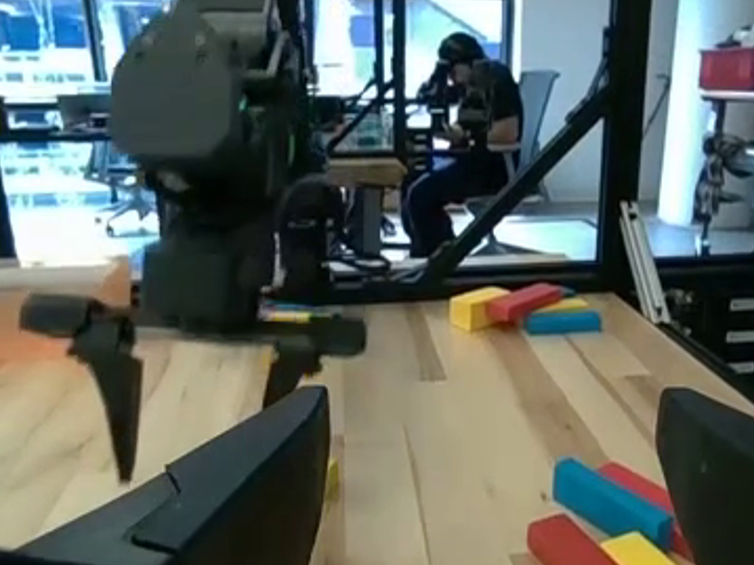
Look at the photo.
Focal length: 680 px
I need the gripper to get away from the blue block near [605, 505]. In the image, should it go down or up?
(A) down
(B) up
B
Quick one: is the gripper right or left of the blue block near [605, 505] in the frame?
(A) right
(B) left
B
